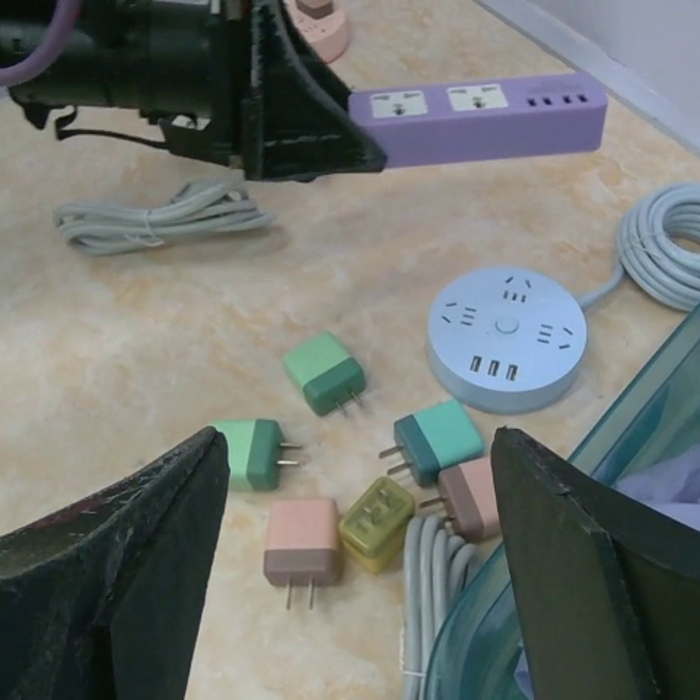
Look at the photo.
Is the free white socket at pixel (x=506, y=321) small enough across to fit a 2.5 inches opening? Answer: No.
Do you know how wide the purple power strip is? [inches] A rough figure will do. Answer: About 2 inches, judging by the image.
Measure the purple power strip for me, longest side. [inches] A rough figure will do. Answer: Maybe 6 inches.
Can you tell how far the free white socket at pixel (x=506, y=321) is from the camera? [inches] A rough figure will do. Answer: The depth is 17 inches.
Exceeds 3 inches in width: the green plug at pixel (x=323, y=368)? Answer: No.
